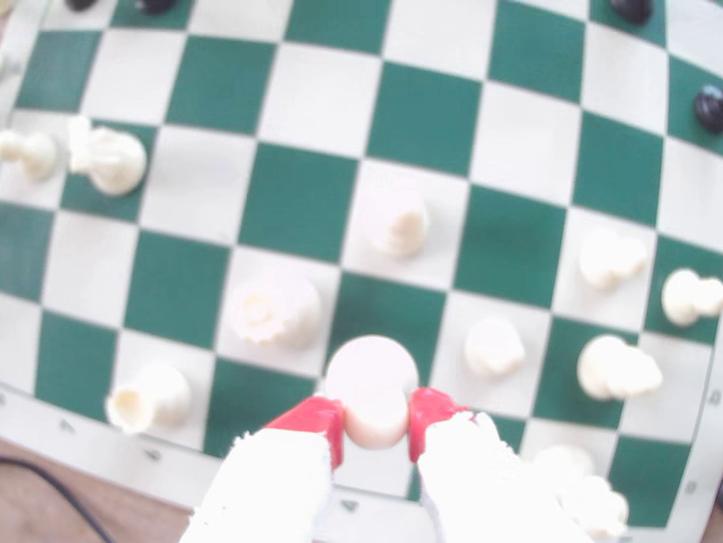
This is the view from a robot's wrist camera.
**Question:** Seen by the camera, which item is not farther right, the green square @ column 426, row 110 or the pawn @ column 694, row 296?
**Answer:** the green square

**Question:** Should someone behind the camera, looking the same way, grab the pawn with their right or left hand if they want to reach across their body?
**Answer:** left

